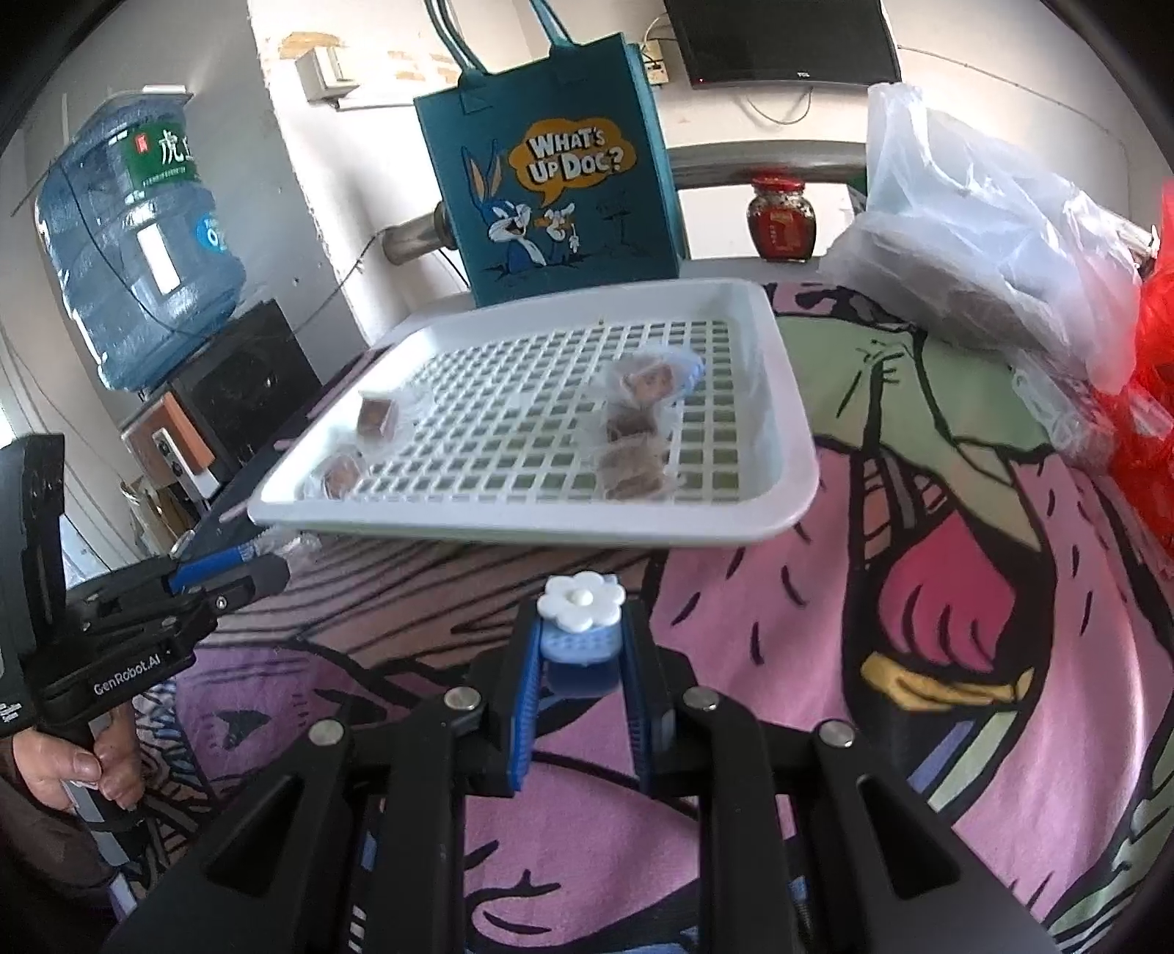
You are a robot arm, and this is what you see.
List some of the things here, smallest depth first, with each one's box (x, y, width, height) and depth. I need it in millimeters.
brown wrapped snack: [598, 434, 71, 66]; 178 mm
brown wrapped snack: [622, 361, 57, 48]; 190 mm
brown wrapped snack: [606, 404, 52, 39]; 208 mm
white plastic basket tray: [249, 279, 569, 266]; 239 mm
clear plastic bag: [300, 430, 70, 70]; 243 mm
brown wrapped snack: [320, 452, 42, 48]; 243 mm
clear plastic bag: [353, 386, 81, 75]; 264 mm
brown wrapped snack: [356, 396, 43, 45]; 264 mm
red glass jar: [747, 172, 69, 89]; 392 mm
teal tote bag: [415, 0, 270, 306]; 399 mm

